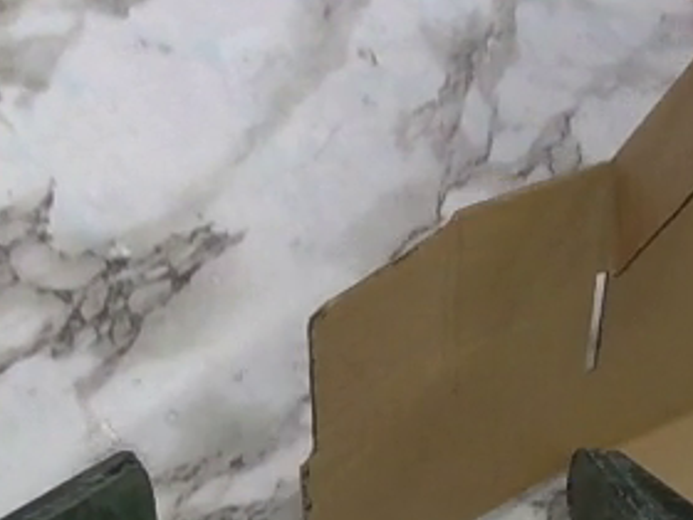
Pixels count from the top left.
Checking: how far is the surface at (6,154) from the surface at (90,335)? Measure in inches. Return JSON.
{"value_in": 3}

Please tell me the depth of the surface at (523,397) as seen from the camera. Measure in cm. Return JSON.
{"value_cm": 24}

